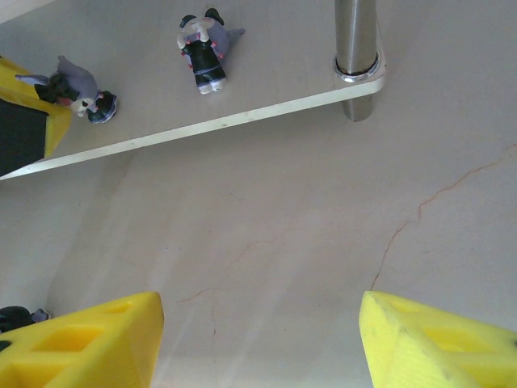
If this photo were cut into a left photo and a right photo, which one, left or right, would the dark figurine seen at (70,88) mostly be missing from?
right
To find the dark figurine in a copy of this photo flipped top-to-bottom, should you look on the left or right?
left
